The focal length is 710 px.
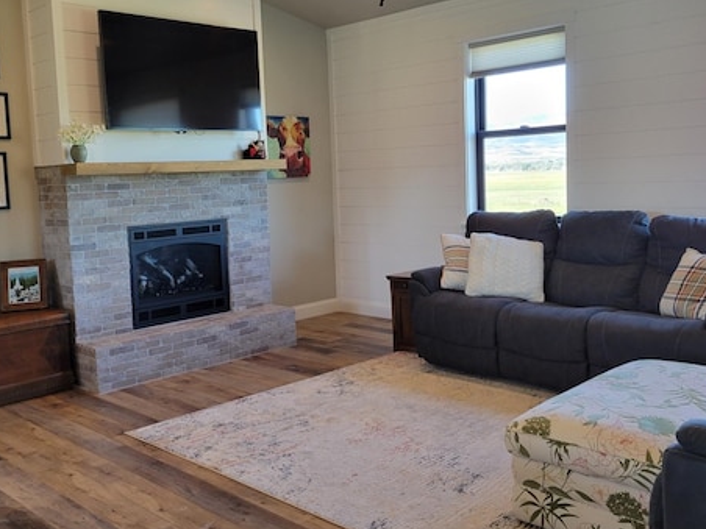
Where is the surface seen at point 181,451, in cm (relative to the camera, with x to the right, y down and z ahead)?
(-85, 93, 352)

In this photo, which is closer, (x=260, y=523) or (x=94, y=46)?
(x=260, y=523)

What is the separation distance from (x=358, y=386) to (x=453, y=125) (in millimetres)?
2491

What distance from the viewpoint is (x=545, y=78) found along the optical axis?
5393 mm

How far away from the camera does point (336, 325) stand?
251 inches

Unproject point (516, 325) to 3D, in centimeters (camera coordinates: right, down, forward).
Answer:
(97, 36, 428)

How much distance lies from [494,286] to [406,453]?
5.25ft

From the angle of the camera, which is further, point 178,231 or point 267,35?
point 267,35

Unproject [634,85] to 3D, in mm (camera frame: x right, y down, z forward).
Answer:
(1918, -1227, 4863)

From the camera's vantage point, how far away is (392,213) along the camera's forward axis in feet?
21.0

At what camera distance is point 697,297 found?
398cm

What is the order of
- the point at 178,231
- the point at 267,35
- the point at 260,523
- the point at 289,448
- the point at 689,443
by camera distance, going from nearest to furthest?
1. the point at 689,443
2. the point at 260,523
3. the point at 289,448
4. the point at 178,231
5. the point at 267,35

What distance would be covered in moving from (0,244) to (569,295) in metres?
3.79

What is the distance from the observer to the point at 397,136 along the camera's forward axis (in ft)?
20.6

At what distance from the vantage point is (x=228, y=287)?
5489 millimetres

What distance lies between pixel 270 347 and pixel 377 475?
2456 mm

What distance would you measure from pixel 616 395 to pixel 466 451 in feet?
2.94

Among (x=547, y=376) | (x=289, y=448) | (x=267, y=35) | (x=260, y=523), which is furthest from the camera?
(x=267, y=35)

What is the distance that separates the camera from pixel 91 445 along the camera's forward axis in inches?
144

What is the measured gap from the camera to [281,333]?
5583 millimetres

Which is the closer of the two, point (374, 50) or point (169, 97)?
point (169, 97)

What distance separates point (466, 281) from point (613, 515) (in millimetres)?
2410

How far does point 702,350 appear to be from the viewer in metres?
3.57
